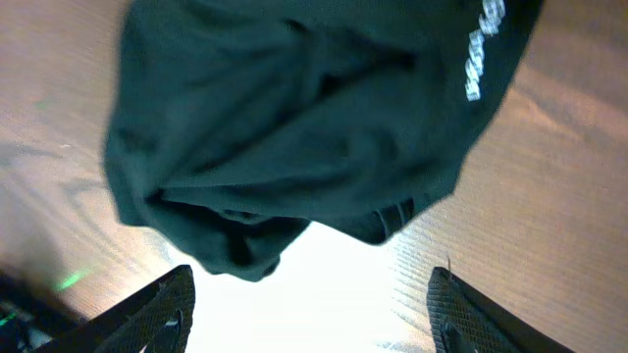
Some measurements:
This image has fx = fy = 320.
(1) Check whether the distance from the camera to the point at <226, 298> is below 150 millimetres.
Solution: Nope.
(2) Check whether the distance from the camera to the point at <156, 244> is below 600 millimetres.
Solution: Yep.
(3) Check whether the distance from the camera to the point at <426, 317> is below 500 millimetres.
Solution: Yep.
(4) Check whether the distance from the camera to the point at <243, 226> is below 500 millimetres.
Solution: Yep.
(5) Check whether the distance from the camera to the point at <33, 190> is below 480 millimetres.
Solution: Yep.
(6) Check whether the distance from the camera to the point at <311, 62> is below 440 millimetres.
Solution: Yep.
